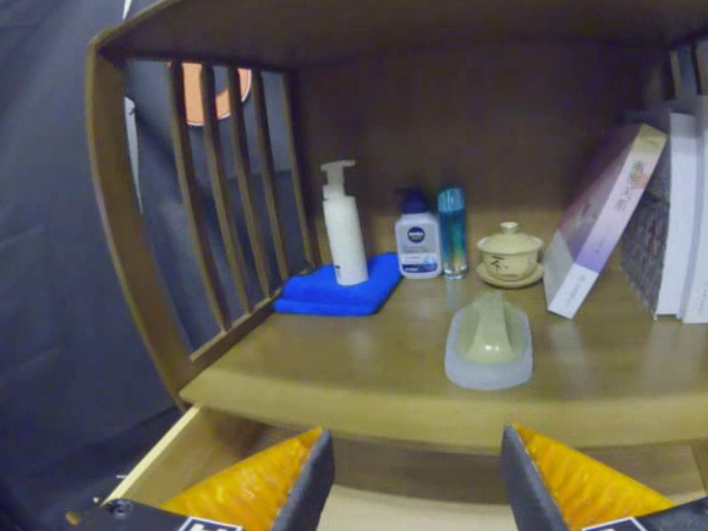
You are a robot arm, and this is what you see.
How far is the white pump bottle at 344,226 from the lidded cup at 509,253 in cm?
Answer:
20.7
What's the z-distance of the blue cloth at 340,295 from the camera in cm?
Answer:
47.5
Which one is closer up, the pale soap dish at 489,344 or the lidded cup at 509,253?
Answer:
pale soap dish
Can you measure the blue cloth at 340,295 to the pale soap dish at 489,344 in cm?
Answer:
22.4
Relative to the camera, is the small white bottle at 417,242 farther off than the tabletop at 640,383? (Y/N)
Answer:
Y
